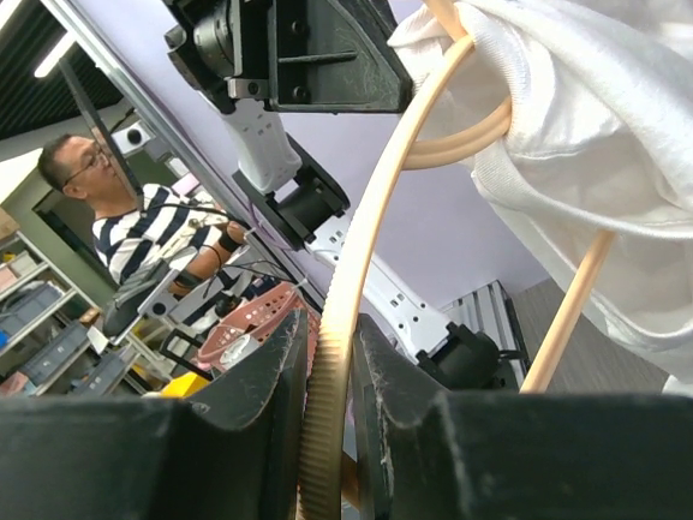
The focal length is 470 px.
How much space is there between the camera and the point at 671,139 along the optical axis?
0.536ft

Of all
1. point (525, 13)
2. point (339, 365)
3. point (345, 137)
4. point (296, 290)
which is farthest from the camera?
point (296, 290)

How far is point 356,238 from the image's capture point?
13.6 cm

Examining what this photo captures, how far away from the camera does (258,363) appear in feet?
0.320

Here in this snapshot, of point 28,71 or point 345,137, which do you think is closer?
point 345,137

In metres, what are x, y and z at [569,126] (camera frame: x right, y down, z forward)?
(0.082, -0.049, 0.175)

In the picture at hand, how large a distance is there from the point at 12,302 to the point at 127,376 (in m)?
1.130

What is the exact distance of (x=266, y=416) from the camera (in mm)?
66

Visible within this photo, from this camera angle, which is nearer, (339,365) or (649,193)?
(339,365)

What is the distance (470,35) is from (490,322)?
2.101 feet

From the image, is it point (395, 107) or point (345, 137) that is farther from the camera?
point (345, 137)

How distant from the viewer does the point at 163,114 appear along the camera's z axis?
0.759 m

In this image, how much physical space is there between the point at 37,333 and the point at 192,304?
3.523 m

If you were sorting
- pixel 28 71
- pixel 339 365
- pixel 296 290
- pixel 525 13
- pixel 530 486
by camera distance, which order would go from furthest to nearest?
pixel 28 71
pixel 296 290
pixel 525 13
pixel 339 365
pixel 530 486

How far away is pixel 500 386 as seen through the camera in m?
0.569

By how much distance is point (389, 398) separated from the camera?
7.9 cm

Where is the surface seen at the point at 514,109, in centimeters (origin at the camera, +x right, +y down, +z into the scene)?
(6.4, -5.7, 18.0)

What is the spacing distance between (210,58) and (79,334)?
162.27 inches

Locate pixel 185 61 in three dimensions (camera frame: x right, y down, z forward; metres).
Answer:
(-0.117, -0.144, 0.339)

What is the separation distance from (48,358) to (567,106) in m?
4.151

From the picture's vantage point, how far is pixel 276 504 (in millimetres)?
65

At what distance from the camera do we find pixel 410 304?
21.02 inches

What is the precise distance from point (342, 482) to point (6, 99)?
15.741ft
